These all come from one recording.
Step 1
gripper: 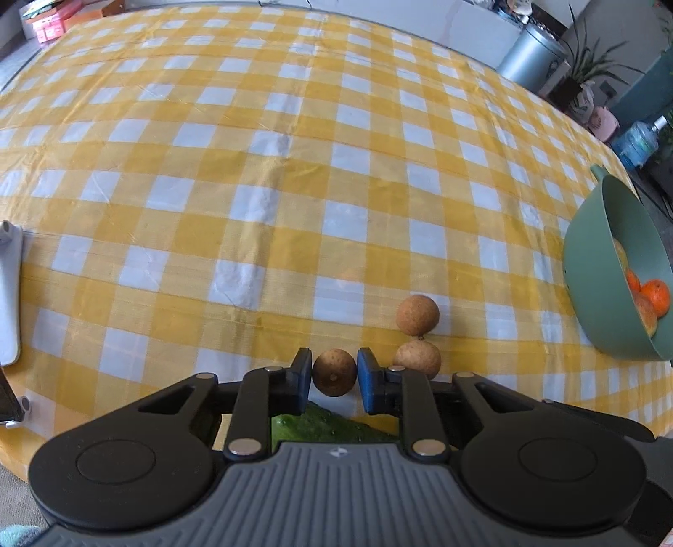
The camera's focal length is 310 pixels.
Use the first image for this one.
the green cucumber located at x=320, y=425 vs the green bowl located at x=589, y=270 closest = the green cucumber
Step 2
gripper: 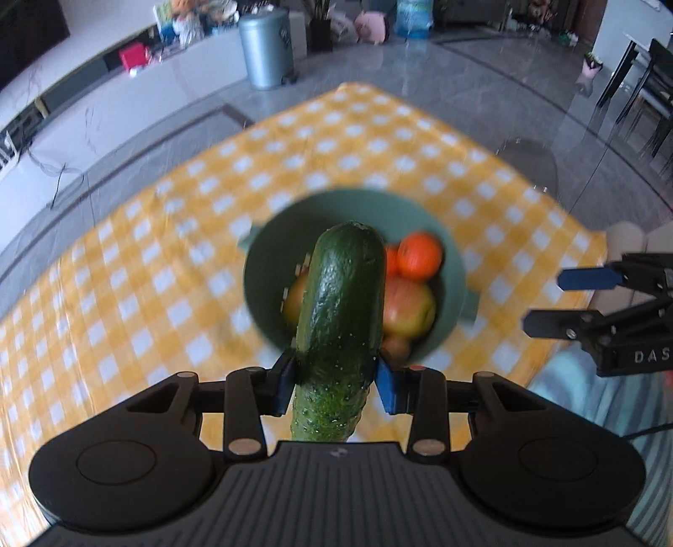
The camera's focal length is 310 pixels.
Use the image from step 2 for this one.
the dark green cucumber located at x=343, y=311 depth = 13 centimeters
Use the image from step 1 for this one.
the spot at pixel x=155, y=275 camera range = 17 centimeters
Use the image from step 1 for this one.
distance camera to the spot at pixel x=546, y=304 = 23 centimeters
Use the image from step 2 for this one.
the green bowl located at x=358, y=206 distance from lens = 33 centimeters
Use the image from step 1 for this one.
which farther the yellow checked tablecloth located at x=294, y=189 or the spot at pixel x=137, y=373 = the yellow checked tablecloth located at x=294, y=189
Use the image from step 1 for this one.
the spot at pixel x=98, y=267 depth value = 16 centimeters
